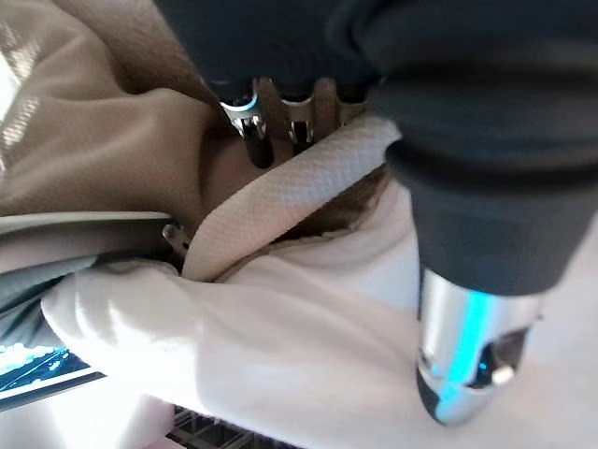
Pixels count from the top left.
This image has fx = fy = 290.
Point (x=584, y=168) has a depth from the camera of 6.8 centimeters.
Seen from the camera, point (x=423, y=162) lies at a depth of 7.0 centimeters.
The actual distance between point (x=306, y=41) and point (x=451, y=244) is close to 6.4 centimeters.
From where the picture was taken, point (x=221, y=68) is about 8.8 centimeters away.
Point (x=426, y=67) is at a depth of 6.1 centimeters.
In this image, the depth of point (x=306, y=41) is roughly 7.4 centimeters.
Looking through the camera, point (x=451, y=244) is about 7.7 centimeters away.
